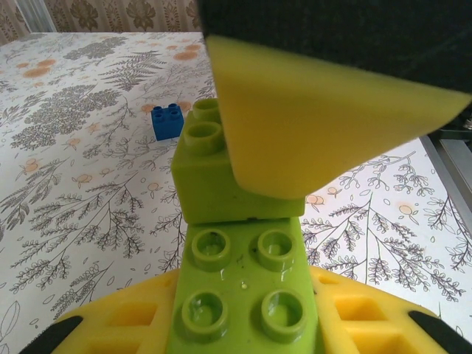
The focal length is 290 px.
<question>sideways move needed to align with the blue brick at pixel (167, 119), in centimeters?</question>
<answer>Left 7.5 cm.</answer>
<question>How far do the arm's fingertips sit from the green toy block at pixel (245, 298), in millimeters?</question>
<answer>33 mm.</answer>
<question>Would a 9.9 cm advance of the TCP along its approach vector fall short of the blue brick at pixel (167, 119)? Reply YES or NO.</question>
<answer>YES.</answer>
